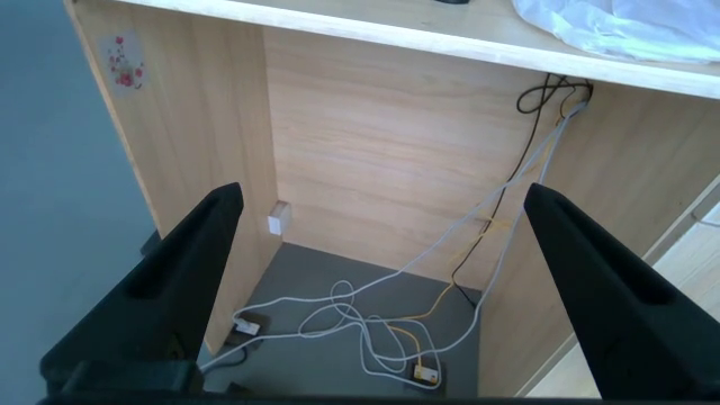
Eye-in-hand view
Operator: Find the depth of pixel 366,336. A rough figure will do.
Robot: 1193 millimeters.
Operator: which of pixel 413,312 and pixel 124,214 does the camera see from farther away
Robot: Pixel 124,214, by depth.
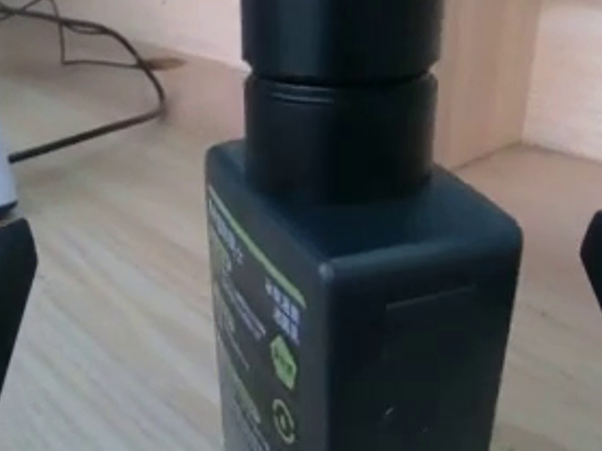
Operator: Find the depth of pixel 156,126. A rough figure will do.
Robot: 492 millimeters.
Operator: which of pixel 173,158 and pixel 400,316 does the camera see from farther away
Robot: Pixel 173,158, by depth.
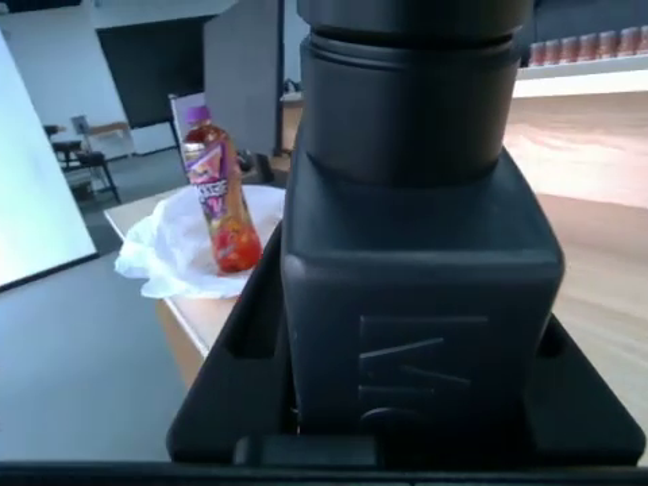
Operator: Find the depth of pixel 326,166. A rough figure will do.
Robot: 71 millimeters.
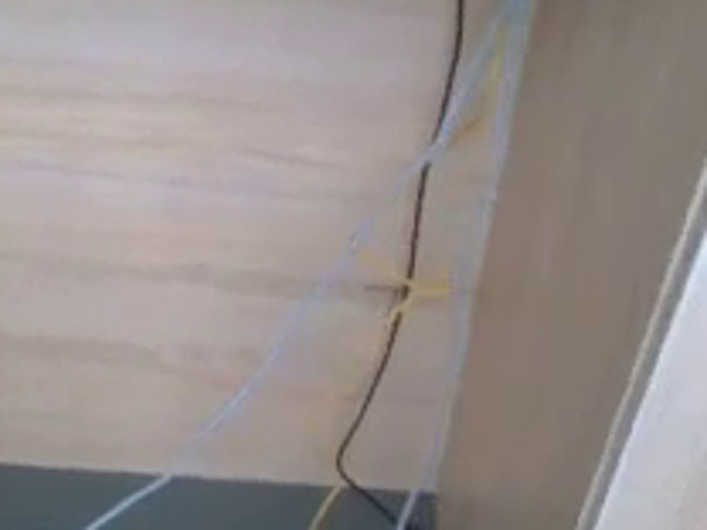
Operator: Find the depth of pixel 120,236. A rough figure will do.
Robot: 1195 millimeters.
